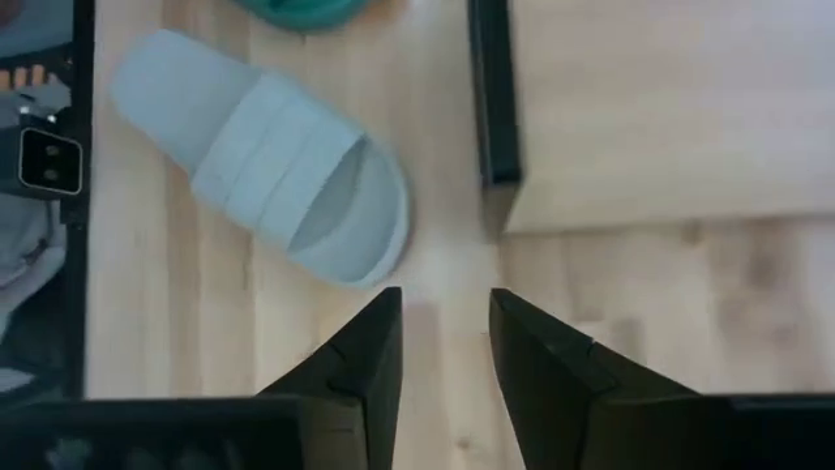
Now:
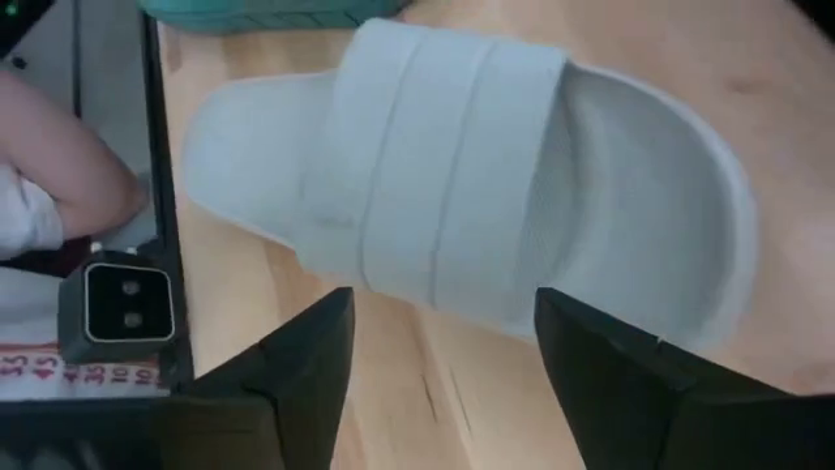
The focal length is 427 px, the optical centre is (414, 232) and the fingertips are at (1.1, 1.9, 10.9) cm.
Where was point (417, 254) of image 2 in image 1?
[254, 208]
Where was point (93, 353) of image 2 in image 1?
[21, 191]
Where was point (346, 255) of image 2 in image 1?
[219, 195]
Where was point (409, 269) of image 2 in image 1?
[248, 213]
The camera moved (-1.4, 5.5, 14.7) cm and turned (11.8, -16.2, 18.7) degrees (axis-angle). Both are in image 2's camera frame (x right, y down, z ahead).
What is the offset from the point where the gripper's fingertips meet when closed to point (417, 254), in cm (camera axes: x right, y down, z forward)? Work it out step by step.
In image 1: (254, 208)
Lens distortion: small
Without the rotation = (254, 208) rotated by (-11.8, 16.2, -18.7) degrees = (393, 326)
Disparity in y = 326 - 254 = 72 px
Pixels from centre = 326 - 232 = 94 px
Depth = (focal length × move down - pixels from centre × move ahead) / disparity = (427 × 5.5 - 94 × 14.7) / 72 = (2348.5 - 1381.8) / 72 = 966.7 / 72 = 13.4 cm
Right of the camera = (x - centre x) × depth / focal length = (417 - 414) × 13.4 / 427 = 0.1 cm
Down from the camera = (y - centre y) × depth / focal length = (254 - 232) × 13.4 / 427 = 0.7 cm
From the fingertips = (right, down, depth) - fingertips = (0.1, 0.7, 13.4) - (1.1, 1.9, 10.9) = (-1.0, -1.2, 2.5) cm
Between the fingers? no
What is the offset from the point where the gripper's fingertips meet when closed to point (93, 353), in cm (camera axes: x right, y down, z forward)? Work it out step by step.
In image 1: (21, 191)
Lens distortion: small
Without the rotation = (21, 191) rotated by (-11.8, 16.2, -18.7) degrees = (212, 369)
Disparity in x = 212 - 93 = 119 px
Pixels from centre = 212 - 414 = -202 px
Depth = (focal length × move right - pixels from centre × move ahead) / disparity = (427 × (-1.4) - (-202) × 14.7) / 119 = (-597.8 - (-2969.4)) / 119 = 2371.6 / 119 = 19.9 cm
Right of the camera ≈ -15.2 cm
Down from the camera ≈ 5.7 cm
From the fingertips = (right, down, depth) - fingertips = (-15.2, 5.7, 19.9) - (1.1, 1.9, 10.9) = (-16.3, 3.8, 9.0) cm
Between the fingers? no
